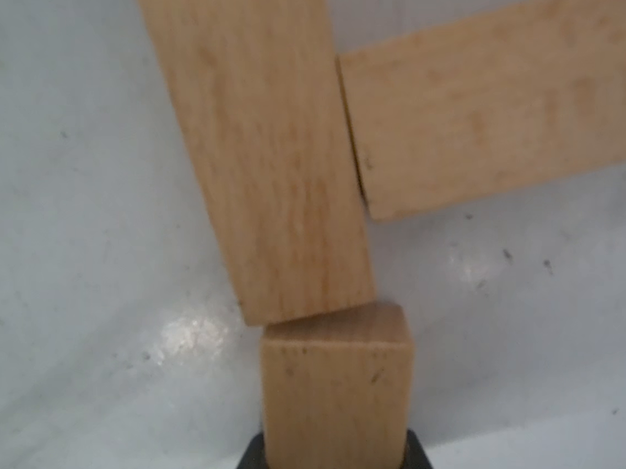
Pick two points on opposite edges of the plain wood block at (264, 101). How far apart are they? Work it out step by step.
Real size: about 2.4 cm
Edges: (178, 120), (339, 86)
Size in pixels = sqrt((339 - 178)^2 + (120 - 86)^2) = 165 px
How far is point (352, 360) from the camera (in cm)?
7.0
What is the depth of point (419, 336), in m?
0.085
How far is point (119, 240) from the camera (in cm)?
7.5
